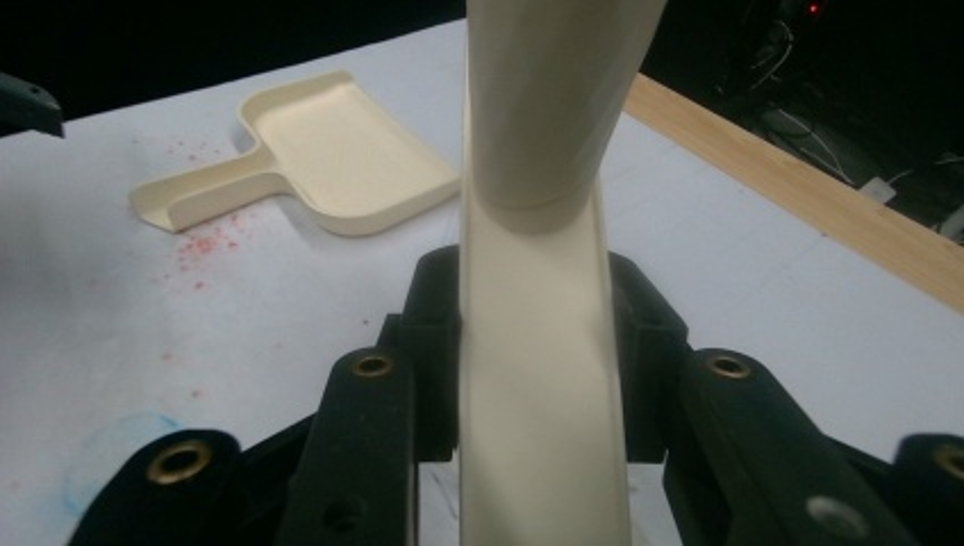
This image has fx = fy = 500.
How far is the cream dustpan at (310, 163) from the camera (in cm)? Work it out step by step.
Actual size ≈ 18.4 cm
Opposite edges: (138, 212), (412, 135)
Size in the image = √((412 − 138)² + (212 − 135)²) = 285 px
Depth = focal length × actual size / size in the image = 500 × 18.4 / 285 = 32.3 cm
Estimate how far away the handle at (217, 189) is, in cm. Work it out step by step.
Actual size ≈ 8.4 cm
Opposite edges: (140, 215), (274, 170)
Size in the image = √((274 − 140)² + (215 − 170)²) = 141 px
Depth = focal length × actual size / size in the image = 500 × 8.4 / 141 = 29.8 cm
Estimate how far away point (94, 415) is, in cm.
22.0
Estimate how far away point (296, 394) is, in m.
0.230
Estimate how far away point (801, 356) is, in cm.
25.5
